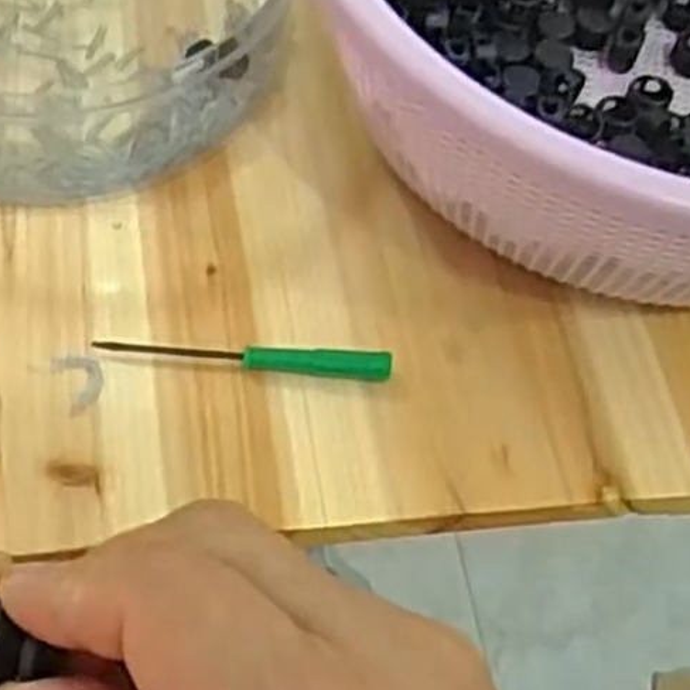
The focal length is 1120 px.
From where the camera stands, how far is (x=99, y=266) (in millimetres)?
385

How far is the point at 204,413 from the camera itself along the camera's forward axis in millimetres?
362

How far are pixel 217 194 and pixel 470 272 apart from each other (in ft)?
0.316

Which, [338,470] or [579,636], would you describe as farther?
[579,636]

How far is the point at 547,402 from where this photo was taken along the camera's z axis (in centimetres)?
38.2

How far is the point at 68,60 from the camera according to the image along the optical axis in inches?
16.75

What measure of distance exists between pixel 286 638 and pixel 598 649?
1058mm

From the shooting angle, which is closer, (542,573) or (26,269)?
(26,269)

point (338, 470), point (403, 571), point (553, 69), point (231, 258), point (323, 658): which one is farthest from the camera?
point (403, 571)

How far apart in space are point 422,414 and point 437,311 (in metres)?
0.042

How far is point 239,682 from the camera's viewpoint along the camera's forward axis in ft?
0.542

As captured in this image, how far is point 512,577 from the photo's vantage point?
3.850 feet

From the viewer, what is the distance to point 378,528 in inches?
13.87

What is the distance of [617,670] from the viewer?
1.154 meters

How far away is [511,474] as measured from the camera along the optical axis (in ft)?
1.198

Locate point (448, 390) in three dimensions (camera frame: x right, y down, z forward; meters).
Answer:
(0.035, 0.015, 0.378)

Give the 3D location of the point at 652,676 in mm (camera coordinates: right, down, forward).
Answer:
(310, 336, 1154)

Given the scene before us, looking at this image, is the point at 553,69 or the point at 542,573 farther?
the point at 542,573

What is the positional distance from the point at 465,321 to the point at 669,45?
165 millimetres

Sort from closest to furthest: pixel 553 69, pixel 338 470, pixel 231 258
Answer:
pixel 338 470
pixel 231 258
pixel 553 69

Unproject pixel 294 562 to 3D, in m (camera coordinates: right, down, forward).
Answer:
(-0.009, 0.037, 0.192)

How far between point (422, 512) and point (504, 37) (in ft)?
0.659

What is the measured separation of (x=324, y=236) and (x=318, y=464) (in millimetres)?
92
